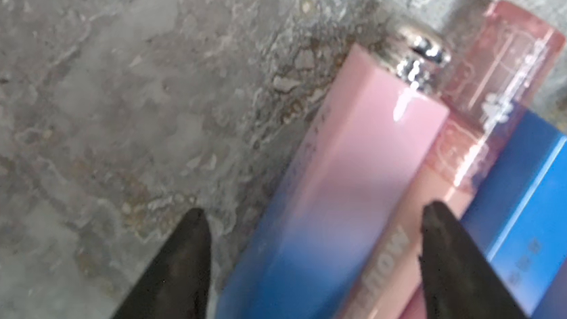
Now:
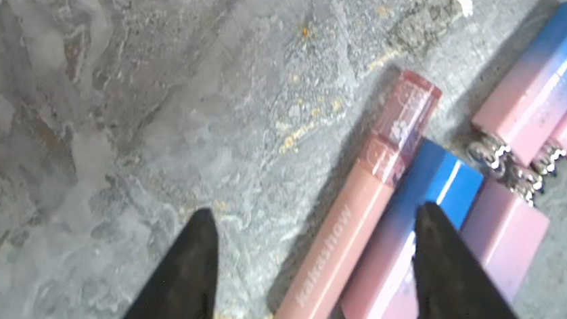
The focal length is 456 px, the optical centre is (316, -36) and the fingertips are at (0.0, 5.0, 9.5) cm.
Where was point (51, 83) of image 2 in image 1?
out of view
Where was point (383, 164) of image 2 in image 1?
[457, 158]
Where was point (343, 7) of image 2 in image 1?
out of view
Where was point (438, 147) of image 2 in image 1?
[543, 123]
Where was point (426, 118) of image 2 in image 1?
[535, 82]
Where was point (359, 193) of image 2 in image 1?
[419, 200]
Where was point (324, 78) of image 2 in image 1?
[355, 7]
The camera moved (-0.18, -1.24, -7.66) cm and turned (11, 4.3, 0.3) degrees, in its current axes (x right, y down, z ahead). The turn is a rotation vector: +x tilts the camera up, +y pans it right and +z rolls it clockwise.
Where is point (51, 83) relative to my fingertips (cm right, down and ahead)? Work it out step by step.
In image 1: out of view, so can't triangulate
Depth ≈ 16.0 cm
Right of the camera ≈ -9.3 cm
Down from the camera ≈ 3.9 cm
Offset = (right, down, depth) − fingertips = (-9.3, 3.9, 16.0) − (0.0, 5.0, 9.5) = (-9.3, -1.1, 6.5) cm
Would the fingertips close on that exact spot? no
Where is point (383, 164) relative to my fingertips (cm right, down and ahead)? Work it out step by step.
In image 1: (457, 158)
Lens distortion: small
With the camera's turn undone = (457, 158) rotated by (-11, -4.3, -0.3) degrees = (435, 266)
Shift in y = 266 − 164 = 102 px
Pixels from centre = 266 − (-36) = 302 px
Depth = (focal length × move down − pixels from centre × move ahead) ÷ shift = (456 × (-1.24) − 302 × (-7.66)) ÷ 102 = (-565.44 − (-2313.32)) ÷ 102 = 1747.88 ÷ 102 = 17.1 cm
Right of the camera ≈ 2.5 cm
Down from the camera ≈ 7.0 cm
Offset = (right, down, depth) − fingertips = (2.5, 7.0, 17.1) − (0.0, 5.0, 9.5) = (2.5, 2.0, 7.6) cm
Would the fingertips close on that exact spot? no
